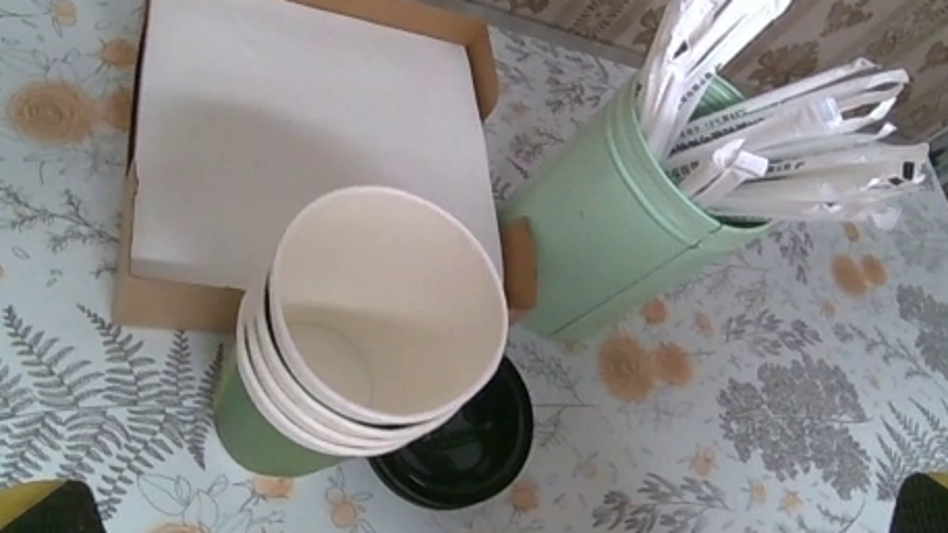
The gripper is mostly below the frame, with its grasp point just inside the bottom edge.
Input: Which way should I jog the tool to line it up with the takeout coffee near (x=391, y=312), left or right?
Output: left
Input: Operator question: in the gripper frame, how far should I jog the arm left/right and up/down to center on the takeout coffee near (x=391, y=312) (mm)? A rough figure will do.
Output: 41 left; 119 down
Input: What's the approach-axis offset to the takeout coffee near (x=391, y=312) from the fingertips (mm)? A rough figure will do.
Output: 230
